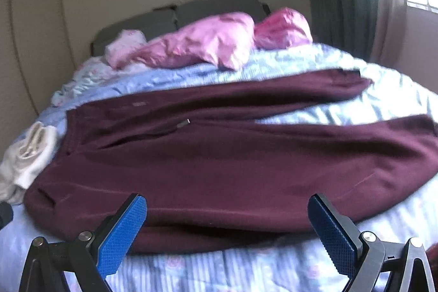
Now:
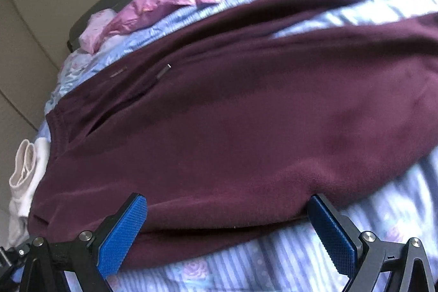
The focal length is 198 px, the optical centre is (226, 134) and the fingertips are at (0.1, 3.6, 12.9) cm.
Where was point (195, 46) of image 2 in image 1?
[210, 112]
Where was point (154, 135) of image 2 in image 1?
[165, 168]
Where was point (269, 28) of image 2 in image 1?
[268, 112]
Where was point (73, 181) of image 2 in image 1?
[86, 178]
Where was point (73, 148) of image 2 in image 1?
[90, 152]
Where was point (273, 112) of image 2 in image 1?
[253, 176]
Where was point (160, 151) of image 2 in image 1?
[167, 180]
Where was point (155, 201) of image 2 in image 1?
[154, 207]
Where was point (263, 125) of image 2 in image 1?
[243, 182]
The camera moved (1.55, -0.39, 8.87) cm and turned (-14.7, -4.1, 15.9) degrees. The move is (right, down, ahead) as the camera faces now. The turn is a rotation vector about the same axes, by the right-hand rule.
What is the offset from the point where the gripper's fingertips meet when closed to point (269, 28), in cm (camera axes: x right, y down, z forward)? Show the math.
In image 1: (268, 112)
Lens distortion: too large to triangulate
Estimated depth ~ 24.7 cm
Right of the camera ~ 6.0 cm
Down from the camera ~ -15.0 cm
Offset = (right, down, depth) - fingertips = (6.0, -15.0, 24.7) - (0.1, 3.6, 12.9) = (5.9, -18.6, 11.8) cm
Would closing now pinch that exact spot? no
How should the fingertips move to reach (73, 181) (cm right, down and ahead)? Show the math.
In image 1: (86, 178)
Lens distortion: too large to triangulate
Estimated depth ~ 19.9 cm
Right of the camera ~ -20.4 cm
Down from the camera ~ 6.3 cm
Offset = (right, down, depth) - fingertips = (-20.4, 6.3, 19.9) - (0.1, 3.6, 12.9) = (-20.5, 2.7, 7.0) cm
Would closing now pinch that exact spot? no
